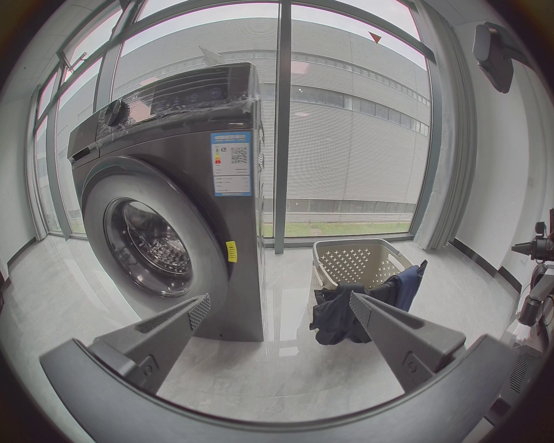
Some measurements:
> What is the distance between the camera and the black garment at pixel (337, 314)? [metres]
roughly 0.359 metres
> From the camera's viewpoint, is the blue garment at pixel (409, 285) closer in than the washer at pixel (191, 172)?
no
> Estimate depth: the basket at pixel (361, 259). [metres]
roughly 0.646 metres
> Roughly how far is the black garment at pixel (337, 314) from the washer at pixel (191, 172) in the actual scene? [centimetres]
roughly 48.5 centimetres
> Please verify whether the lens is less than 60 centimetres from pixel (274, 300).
no
